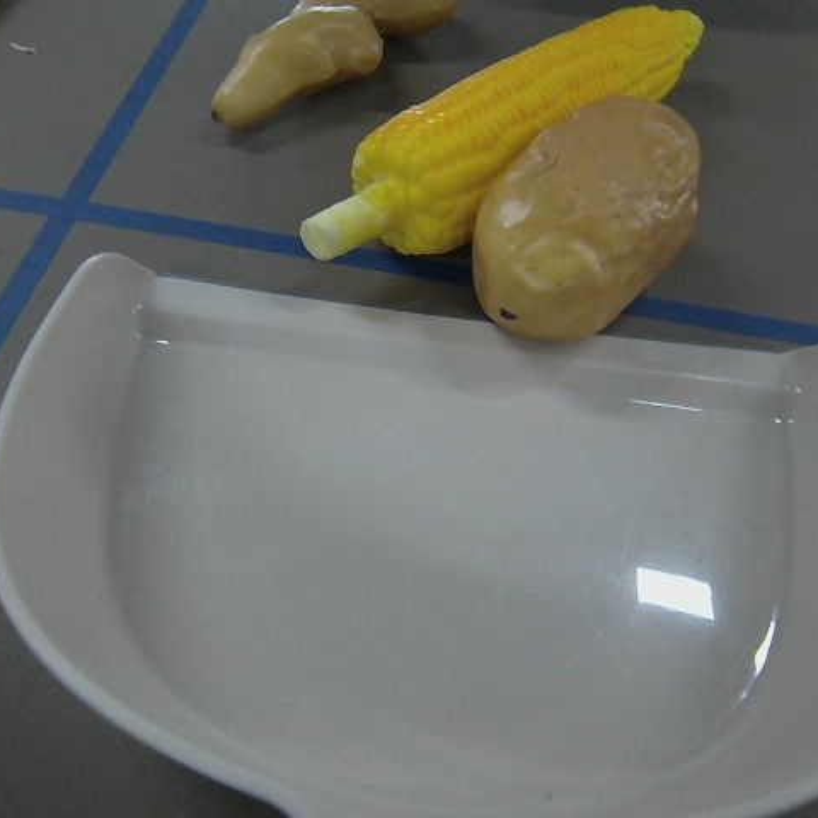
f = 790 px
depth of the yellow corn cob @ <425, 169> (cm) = 24.6
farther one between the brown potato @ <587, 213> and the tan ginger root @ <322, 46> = tan ginger root
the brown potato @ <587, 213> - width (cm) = 5.6
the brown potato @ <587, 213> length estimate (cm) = 8.6
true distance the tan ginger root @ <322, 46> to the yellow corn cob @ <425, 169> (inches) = 4.2
